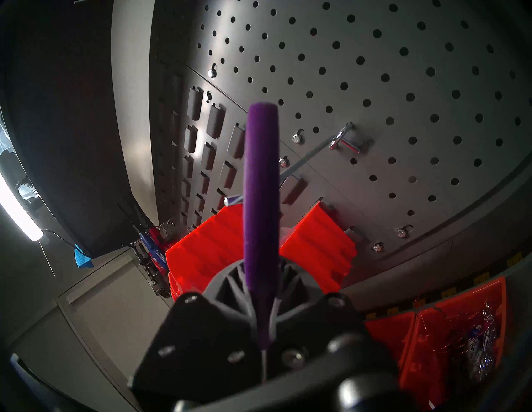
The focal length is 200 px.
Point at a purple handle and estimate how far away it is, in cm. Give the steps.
Position in the image: (260, 187)
Endpoints: (243, 225), (278, 225)
Size in the image = 278 - 243 = 35 px
Real size ≈ 1.4 cm
Distance = focal length · real size / size in the image = 200 · 1.4 / 35 = 8.0 cm
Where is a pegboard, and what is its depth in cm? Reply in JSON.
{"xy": [403, 86], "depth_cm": 13.9}
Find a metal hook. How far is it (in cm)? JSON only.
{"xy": [341, 135], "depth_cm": 17.9}
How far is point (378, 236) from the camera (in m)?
0.219
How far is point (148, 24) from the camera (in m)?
0.296
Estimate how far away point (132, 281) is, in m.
2.186
